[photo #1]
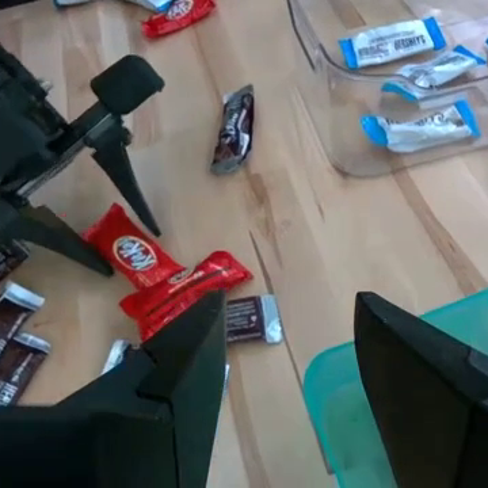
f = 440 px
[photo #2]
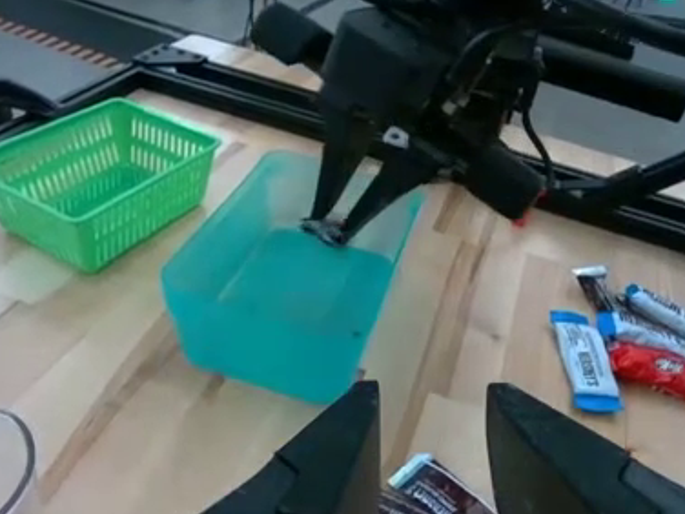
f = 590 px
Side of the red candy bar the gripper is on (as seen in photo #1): right
